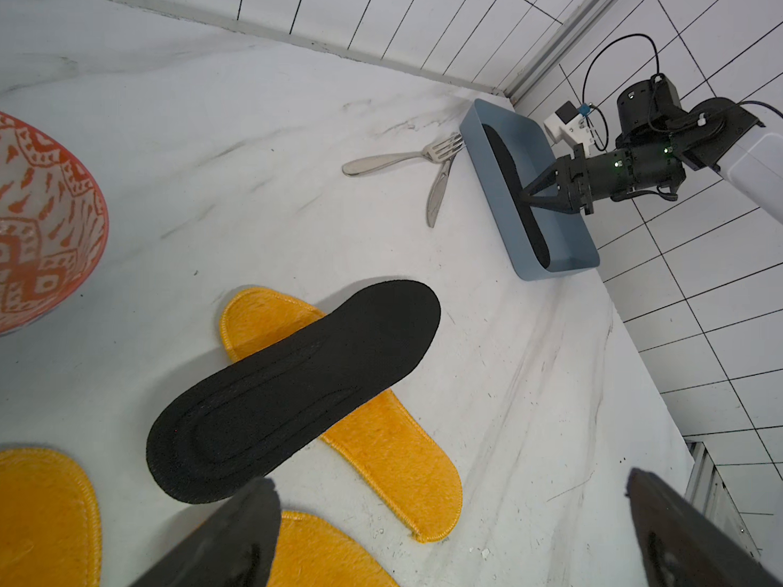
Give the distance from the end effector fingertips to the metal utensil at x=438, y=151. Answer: 44.6 centimeters
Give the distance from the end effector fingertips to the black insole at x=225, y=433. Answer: 18.2 centimeters
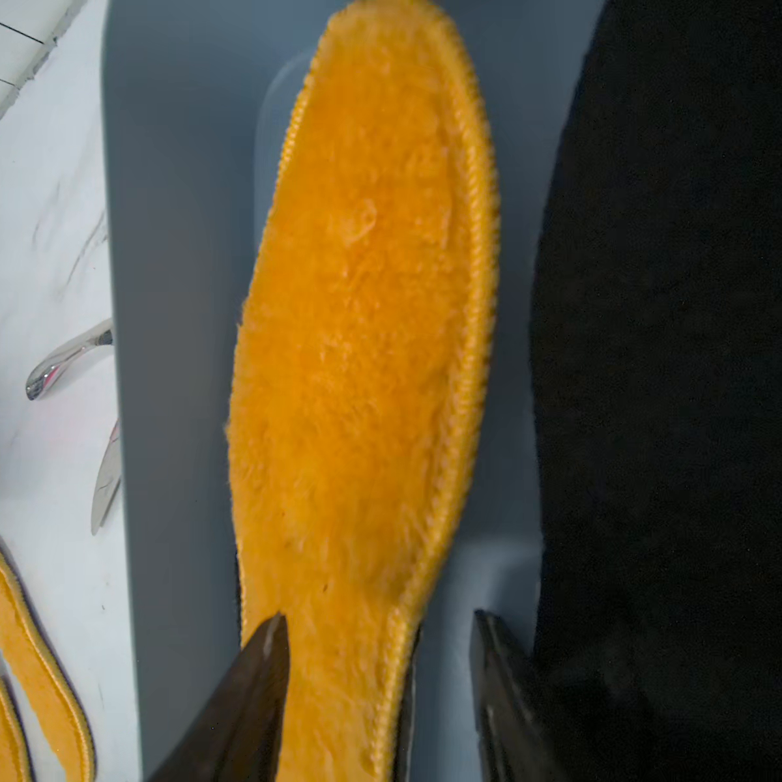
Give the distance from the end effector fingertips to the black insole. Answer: 8.4 centimeters
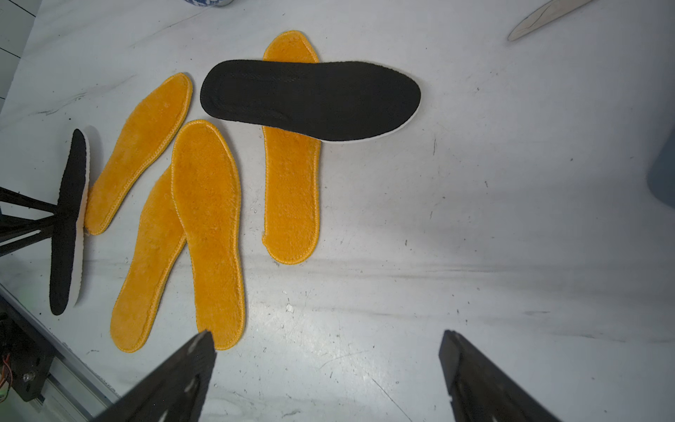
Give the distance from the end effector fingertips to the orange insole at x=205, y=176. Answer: 24.1 centimeters
